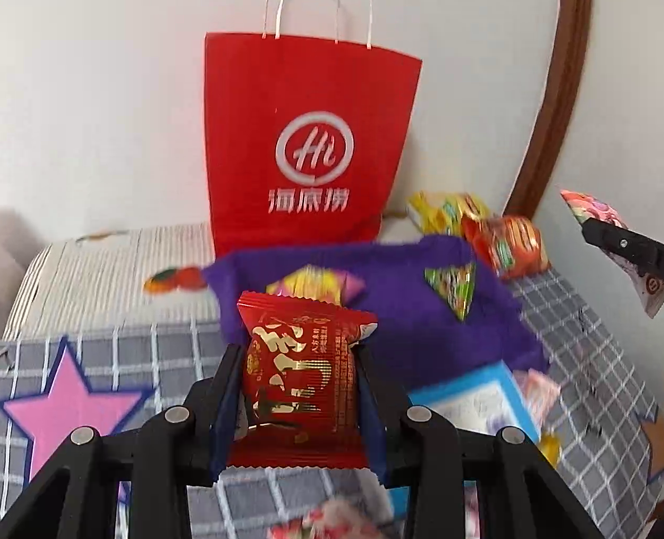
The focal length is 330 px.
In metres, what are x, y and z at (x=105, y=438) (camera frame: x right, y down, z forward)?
(-0.058, 0.045, 0.060)

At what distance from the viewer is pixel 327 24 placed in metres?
0.333

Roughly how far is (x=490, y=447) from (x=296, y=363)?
63 millimetres

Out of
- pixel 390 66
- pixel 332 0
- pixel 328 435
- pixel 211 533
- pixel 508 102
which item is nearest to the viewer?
pixel 328 435

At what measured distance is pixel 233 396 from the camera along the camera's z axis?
0.086 metres

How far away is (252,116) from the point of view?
0.277 meters

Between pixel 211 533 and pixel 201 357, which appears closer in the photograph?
pixel 211 533

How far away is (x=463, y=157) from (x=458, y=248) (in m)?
0.240

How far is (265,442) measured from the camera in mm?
89

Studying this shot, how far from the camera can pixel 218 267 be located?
33.8cm

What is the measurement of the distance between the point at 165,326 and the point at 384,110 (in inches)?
12.96

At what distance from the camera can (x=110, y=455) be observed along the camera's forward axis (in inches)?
2.19

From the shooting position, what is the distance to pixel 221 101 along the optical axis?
25.6 centimetres

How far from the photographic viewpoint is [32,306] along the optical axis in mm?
269

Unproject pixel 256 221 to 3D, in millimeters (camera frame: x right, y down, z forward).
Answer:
(-87, -57, 368)

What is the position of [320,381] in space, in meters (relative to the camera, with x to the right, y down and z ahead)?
(-0.003, 0.035, 0.095)

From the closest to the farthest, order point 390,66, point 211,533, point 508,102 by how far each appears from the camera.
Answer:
point 211,533
point 390,66
point 508,102

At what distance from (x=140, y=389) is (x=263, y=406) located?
0.227m

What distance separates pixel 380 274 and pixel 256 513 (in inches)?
12.11

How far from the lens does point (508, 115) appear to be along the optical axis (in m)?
0.543

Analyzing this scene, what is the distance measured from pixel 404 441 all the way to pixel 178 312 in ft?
1.027

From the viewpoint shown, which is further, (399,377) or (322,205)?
(322,205)
